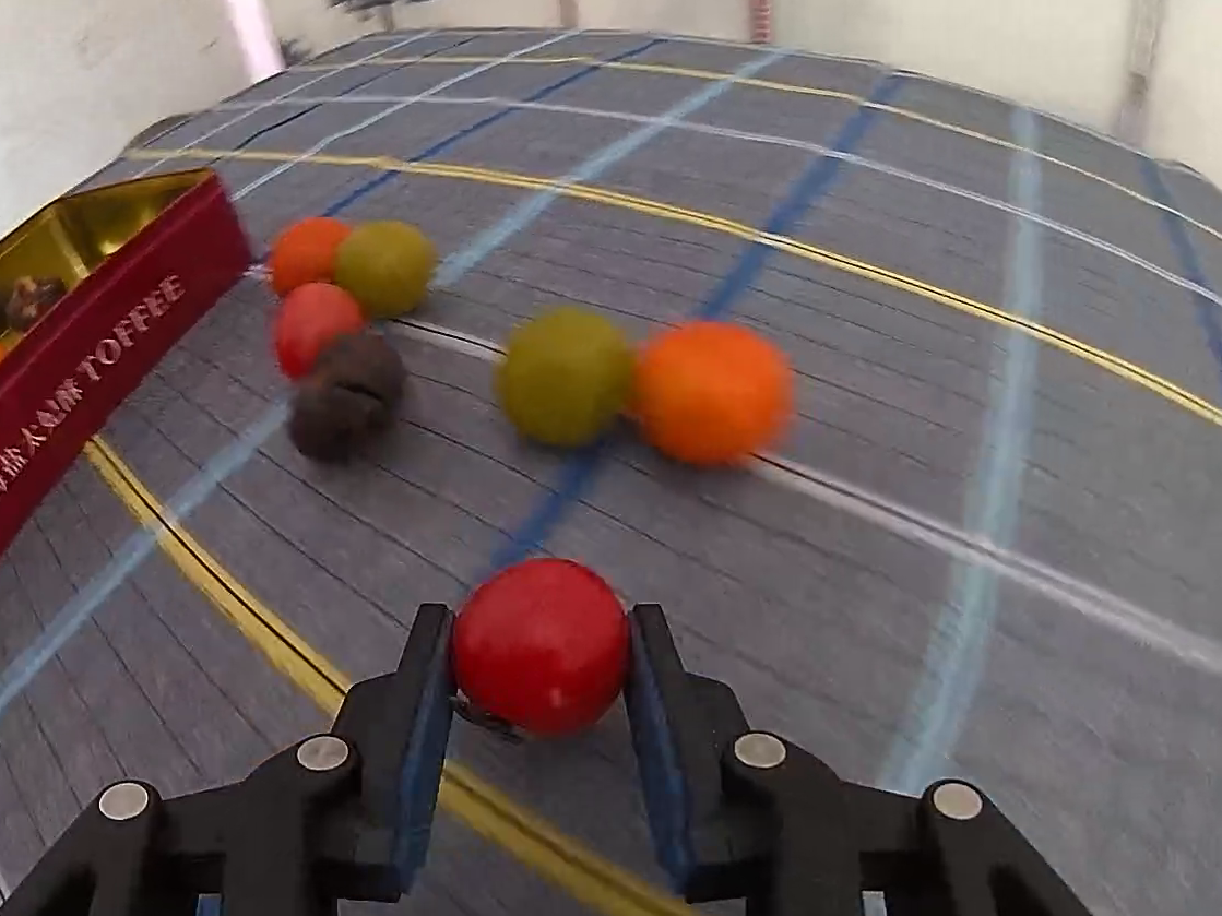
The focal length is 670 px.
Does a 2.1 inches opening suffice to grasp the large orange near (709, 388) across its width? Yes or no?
Yes
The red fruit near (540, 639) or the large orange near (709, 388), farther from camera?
The large orange
